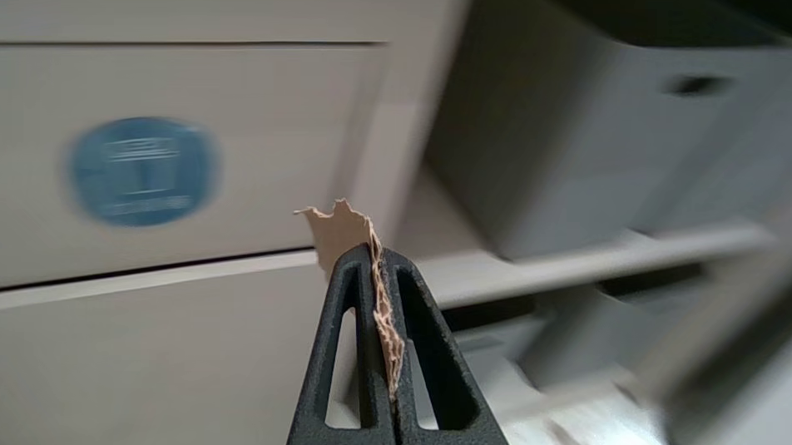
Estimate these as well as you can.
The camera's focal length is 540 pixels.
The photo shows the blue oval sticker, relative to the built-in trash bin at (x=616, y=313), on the left.
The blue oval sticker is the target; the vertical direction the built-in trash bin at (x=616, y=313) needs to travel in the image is up.
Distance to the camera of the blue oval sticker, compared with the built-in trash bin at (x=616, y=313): closer.
